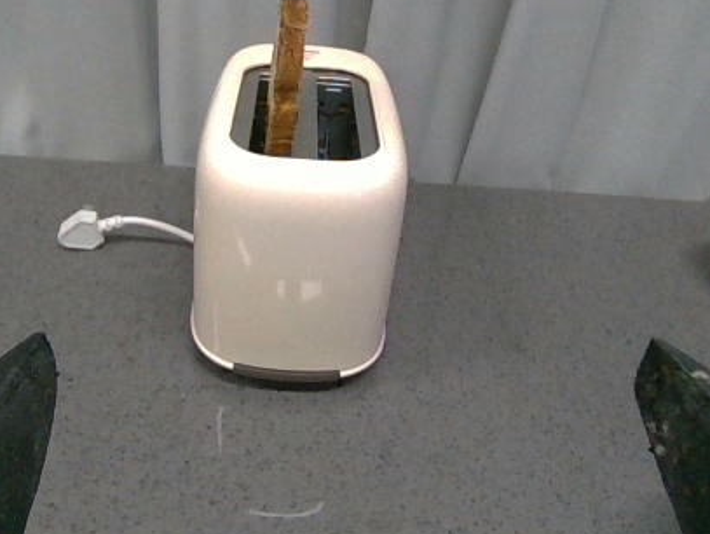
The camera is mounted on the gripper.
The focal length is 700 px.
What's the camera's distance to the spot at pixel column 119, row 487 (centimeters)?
Its depth is about 39.7 cm.
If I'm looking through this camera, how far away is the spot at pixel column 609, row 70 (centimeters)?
Maybe 67.5 cm.
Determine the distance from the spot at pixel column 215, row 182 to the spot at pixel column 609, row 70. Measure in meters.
I get 0.446 m.
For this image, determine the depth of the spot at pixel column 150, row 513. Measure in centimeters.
The spot at pixel column 150, row 513 sits about 38.8 cm away.
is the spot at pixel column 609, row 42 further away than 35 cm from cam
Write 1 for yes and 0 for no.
1
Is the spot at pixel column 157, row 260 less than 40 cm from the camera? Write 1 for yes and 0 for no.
0
